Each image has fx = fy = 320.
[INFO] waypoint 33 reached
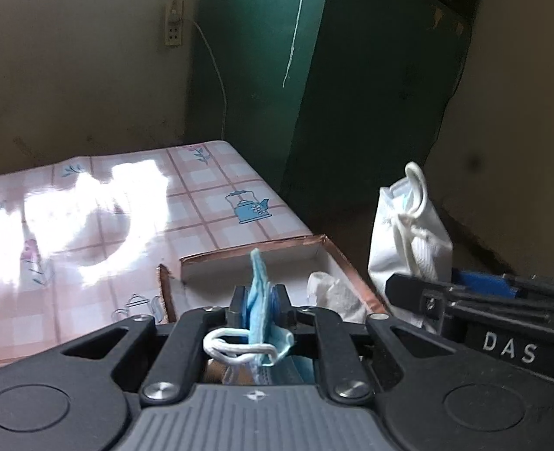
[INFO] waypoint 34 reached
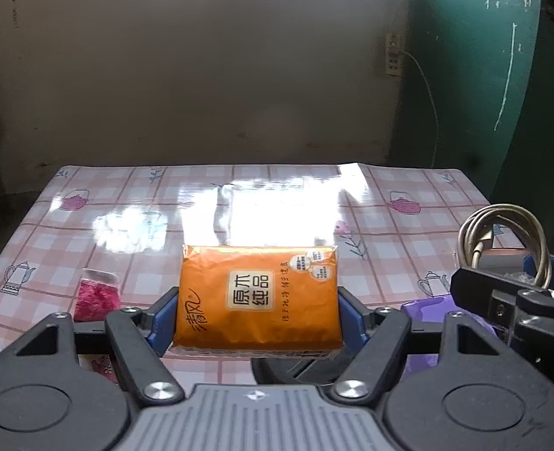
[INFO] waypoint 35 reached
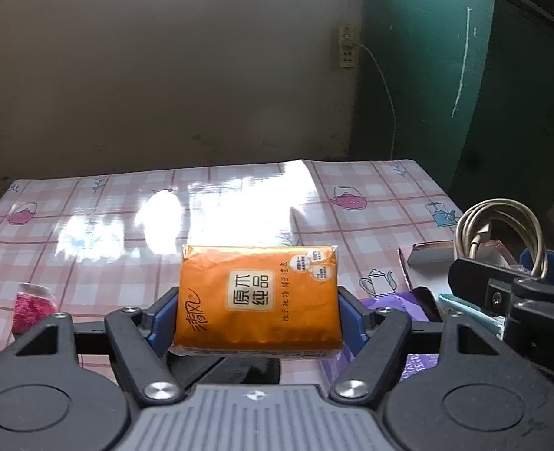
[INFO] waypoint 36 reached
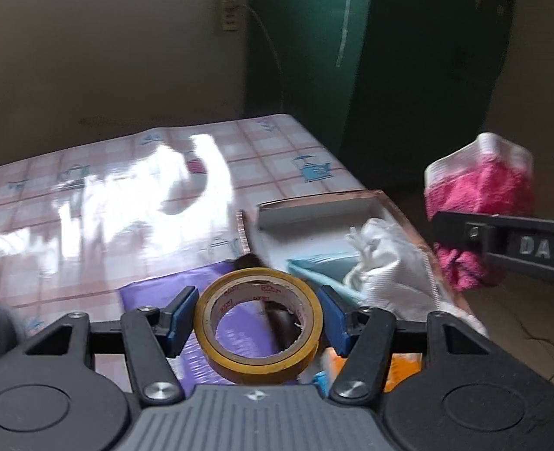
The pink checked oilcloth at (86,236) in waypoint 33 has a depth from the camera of 33.1 cm.
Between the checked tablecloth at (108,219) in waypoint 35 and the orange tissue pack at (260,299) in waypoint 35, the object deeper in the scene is the checked tablecloth.
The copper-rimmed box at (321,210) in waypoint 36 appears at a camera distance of 39.5 cm.
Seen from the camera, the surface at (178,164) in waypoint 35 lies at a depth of 115.8 cm.
